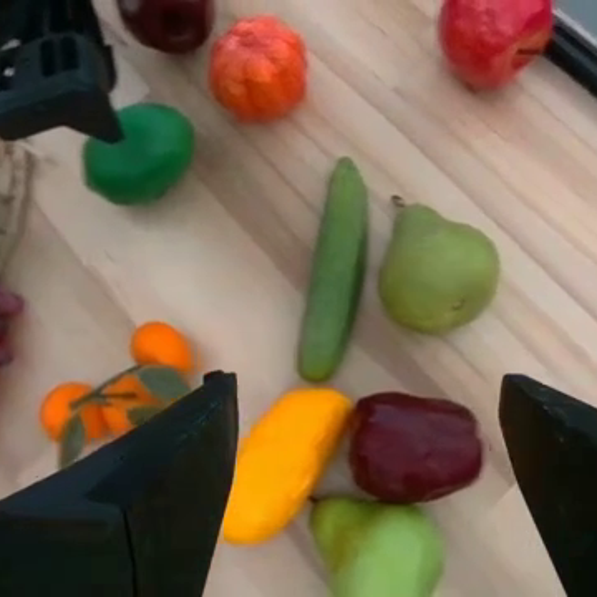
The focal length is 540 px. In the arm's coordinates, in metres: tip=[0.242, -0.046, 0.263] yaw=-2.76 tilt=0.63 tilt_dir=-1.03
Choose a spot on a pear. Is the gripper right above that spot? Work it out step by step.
Pear: pixel (438, 276)
Where the gripper would land: (383, 429)
Error right in the image: about 0.036 m
Error up in the image: about 0.092 m
Image right, in the arm's axes = (cos(yaw), sin(yaw)) = (cos(-2.76), sin(-2.76)) = (-0.928, -0.372)
Image up, in the arm's axes = (-sin(yaw), cos(yaw)) = (0.372, -0.928)
Move = error right * image right + error up * image up = 0.036 * (-0.928, -0.372) + 0.092 * (0.372, -0.928) = (0.001, -0.099) m
Goal = tip + move = (0.242, -0.046) + (0.001, -0.099) = (0.243, -0.145) m
Length of the move = sqrt(0.001^2 + (-0.099)^2) = 0.099 m
Lined up (within 0.02 m)? 0.099 >= 0.02, so no
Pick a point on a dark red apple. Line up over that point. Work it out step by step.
Dark red apple: pixel (417, 455)
Where the gripper would land: (383, 429)
Error right in the image: about 0.019 m
Error up in the image: about -0.014 m
Image right, in the arm's axes = (cos(yaw), sin(yaw)) = (cos(-2.76), sin(-2.76)) = (-0.928, -0.372)
Image up, in the arm's axes = (-sin(yaw), cos(yaw)) = (0.372, -0.928)
Move = error right * image right + error up * image up = 0.019 * (-0.928, -0.372) + (-0.014) * (0.372, -0.928) = (-0.023, 0.006) m
Goal = tip + move = (0.242, -0.046) + (-0.023, 0.006) = (0.219, -0.040) m
Length of the move = sqrt((-0.023)^2 + 0.006^2) = 0.024 m
Lined up to begin with (within 0.02 m)? 0.024 >= 0.02, so no
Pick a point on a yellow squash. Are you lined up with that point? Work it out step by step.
Yellow squash: pixel (287, 448)
Where the gripper would land: (383, 429)
Error right in the image: about -0.059 m
Error up in the image: about -0.011 m
Image right, in the arm's axes = (cos(yaw), sin(yaw)) = (cos(-2.76), sin(-2.76)) = (-0.928, -0.372)
Image up, in the arm's axes = (-sin(yaw), cos(yaw)) = (0.372, -0.928)
Move = error right * image right + error up * image up = -0.059 * (-0.928, -0.372) + (-0.011) * (0.372, -0.928) = (0.051, 0.032) m
Goal = tip + move = (0.242, -0.046) + (0.051, 0.032) = (0.293, -0.014) m
Length of the move = sqrt(0.051^2 + 0.032^2) = 0.060 m
Lined up (within 0.02 m)? 0.060 >= 0.02, so no
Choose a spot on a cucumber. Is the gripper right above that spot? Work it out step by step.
Cucumber: pixel (339, 262)
Where the gripper would land: (383, 429)
Error right in the image: about -0.029 m
Error up in the image: about 0.114 m
Image right, in the arm's axes = (cos(yaw), sin(yaw)) = (cos(-2.76), sin(-2.76)) = (-0.928, -0.372)
Image up, in the arm's axes = (-sin(yaw), cos(yaw)) = (0.372, -0.928)
Move = error right * image right + error up * image up = -0.029 * (-0.928, -0.372) + 0.114 * (0.372, -0.928) = (0.069, -0.095) m
Goal = tip + move = (0.242, -0.046) + (0.069, -0.095) = (0.311, -0.141) m
Length of the move = sqrt(0.069^2 + (-0.095)^2) = 0.117 m
Lined up (within 0.02 m)? 0.117 >= 0.02, so no
